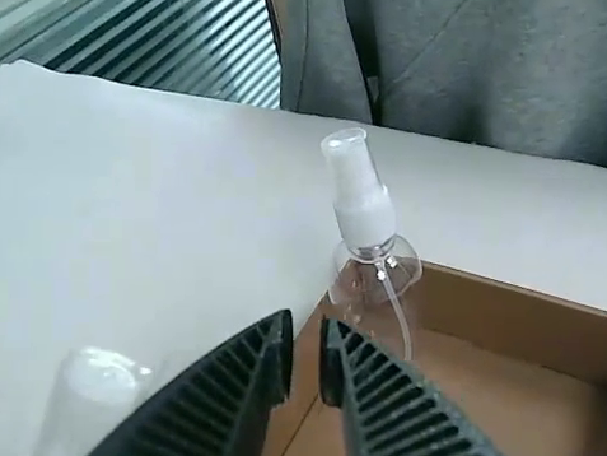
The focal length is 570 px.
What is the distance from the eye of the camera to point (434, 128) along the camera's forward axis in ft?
1.775

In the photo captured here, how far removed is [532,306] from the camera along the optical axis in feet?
0.941

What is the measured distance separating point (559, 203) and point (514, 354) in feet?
0.508

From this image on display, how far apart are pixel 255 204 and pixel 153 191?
3.85 inches

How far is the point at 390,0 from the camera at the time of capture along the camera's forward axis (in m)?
0.504

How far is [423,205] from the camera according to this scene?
17.63 inches

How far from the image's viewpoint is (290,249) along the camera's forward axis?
43.6 centimetres

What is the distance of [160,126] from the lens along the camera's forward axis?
0.590 m

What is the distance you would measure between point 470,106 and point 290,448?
0.335 metres

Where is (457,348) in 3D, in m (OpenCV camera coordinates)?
(0.091, 0.071, 0.333)

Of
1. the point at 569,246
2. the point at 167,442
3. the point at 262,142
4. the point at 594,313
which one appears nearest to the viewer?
the point at 167,442

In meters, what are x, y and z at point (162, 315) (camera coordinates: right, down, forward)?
(-0.099, 0.062, 0.407)

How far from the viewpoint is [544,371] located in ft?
1.027

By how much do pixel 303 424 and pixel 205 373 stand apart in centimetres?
23.7

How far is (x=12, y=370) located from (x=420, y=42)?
40.9 centimetres

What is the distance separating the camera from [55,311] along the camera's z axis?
0.425 m

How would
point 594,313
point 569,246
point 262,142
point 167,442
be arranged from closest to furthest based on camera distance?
point 167,442, point 594,313, point 569,246, point 262,142

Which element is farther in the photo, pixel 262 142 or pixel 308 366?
pixel 262 142

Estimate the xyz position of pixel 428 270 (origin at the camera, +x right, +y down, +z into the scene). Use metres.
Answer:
(0.068, 0.023, 0.309)

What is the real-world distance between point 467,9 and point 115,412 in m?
0.390

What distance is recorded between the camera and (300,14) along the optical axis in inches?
22.35

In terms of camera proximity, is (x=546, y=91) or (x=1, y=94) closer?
(x=546, y=91)
